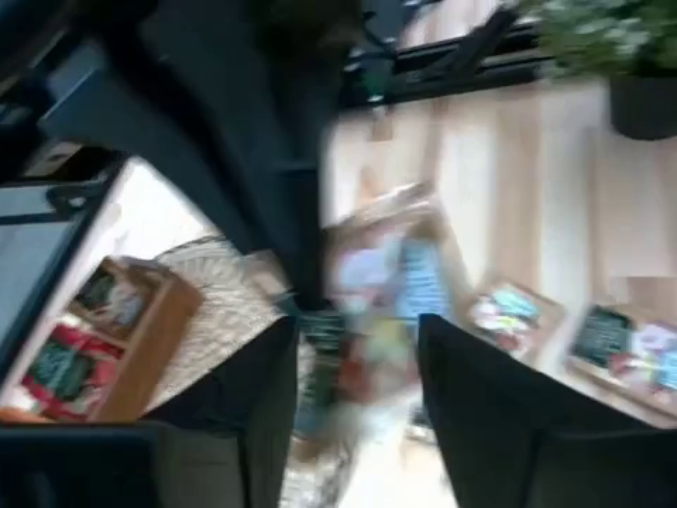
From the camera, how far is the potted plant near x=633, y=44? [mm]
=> 285 mm
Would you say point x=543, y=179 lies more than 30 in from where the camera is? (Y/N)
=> N
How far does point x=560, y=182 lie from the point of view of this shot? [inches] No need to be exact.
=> 16 in
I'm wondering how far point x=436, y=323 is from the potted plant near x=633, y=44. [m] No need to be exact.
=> 0.28 m
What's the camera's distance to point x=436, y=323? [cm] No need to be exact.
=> 10 cm
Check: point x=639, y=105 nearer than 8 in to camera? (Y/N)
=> N
